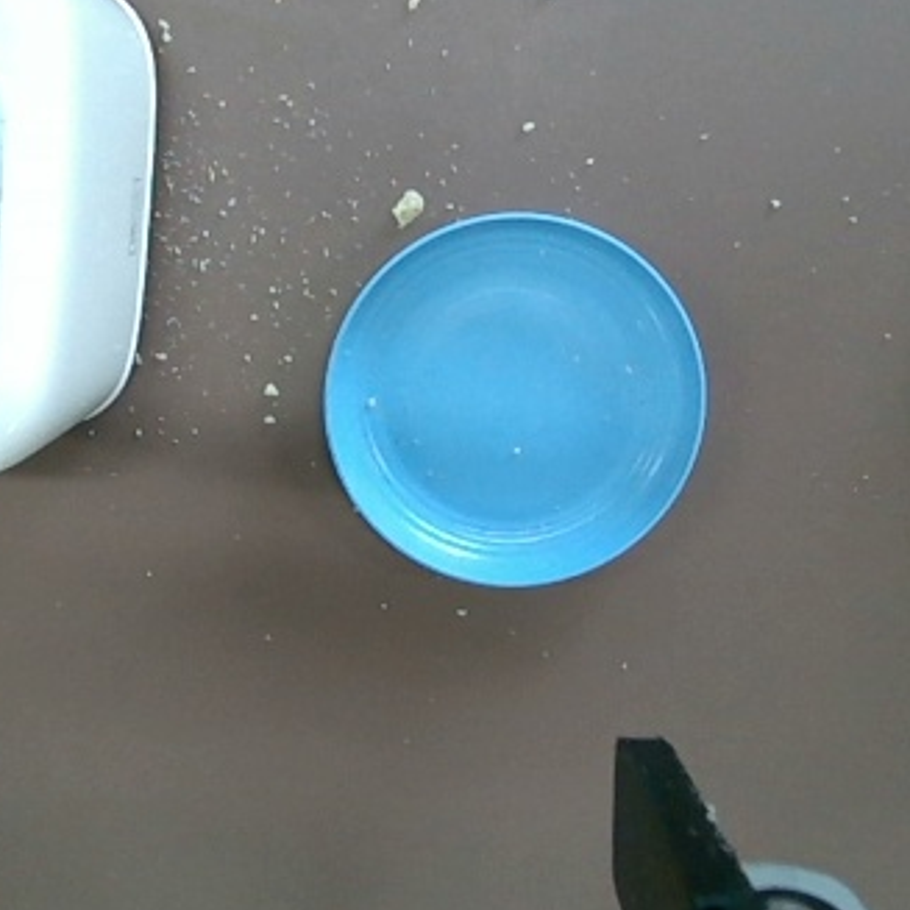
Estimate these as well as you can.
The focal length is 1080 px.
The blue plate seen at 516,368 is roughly 19.7 cm across.
